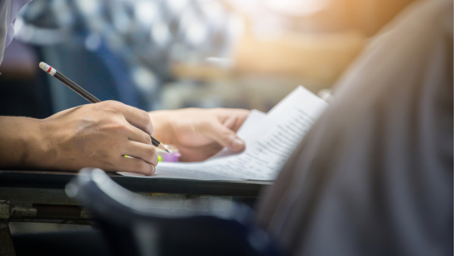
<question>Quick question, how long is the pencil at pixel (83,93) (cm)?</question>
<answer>16.5 cm</answer>
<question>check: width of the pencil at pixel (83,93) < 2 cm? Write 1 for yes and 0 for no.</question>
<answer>1</answer>
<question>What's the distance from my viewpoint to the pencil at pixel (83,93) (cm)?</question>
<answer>39.5 cm</answer>
